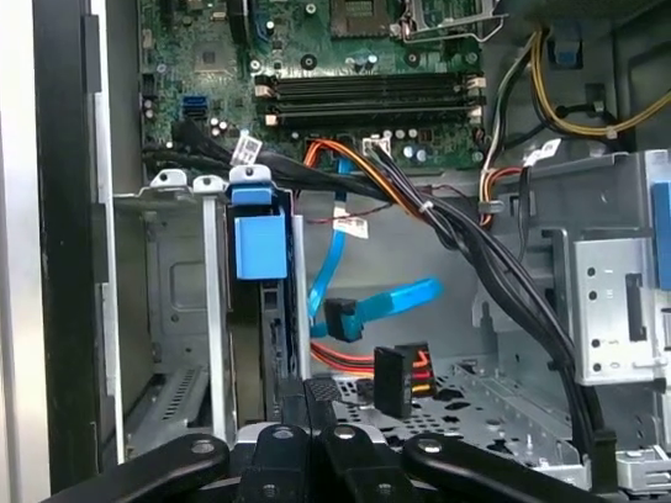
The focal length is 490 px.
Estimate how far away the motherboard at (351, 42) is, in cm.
34.9
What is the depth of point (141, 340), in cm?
31.8
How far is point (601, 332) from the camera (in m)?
0.203
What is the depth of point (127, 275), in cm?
30.3
